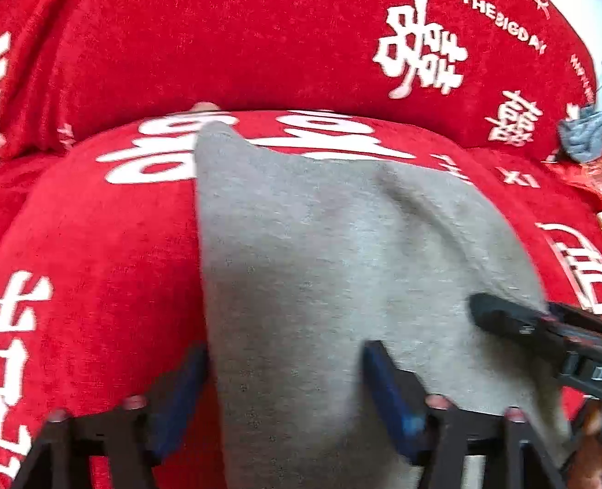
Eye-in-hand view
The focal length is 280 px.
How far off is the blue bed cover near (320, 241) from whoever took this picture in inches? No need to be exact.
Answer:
Blue bed cover not visible.
Give the pixel coordinates of a grey fleece garment.
Answer:
(329, 256)
Straight-line distance, the red cushion near (99, 243) to point (71, 301) in inches? No need to be exact.
Answer:
2 in.
